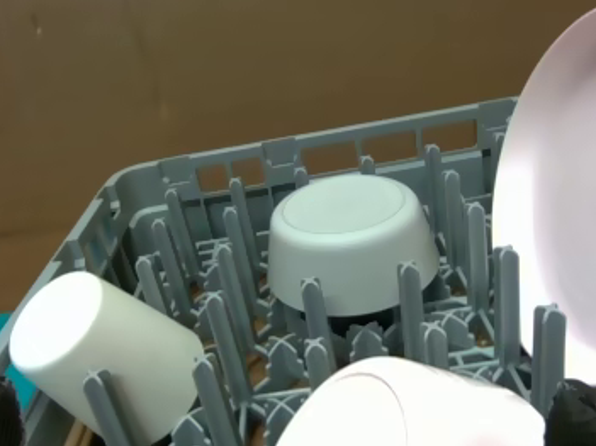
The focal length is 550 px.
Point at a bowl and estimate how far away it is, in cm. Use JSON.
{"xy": [348, 231], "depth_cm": 32.0}
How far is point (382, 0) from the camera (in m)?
0.540
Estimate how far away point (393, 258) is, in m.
0.318
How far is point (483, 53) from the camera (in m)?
0.560
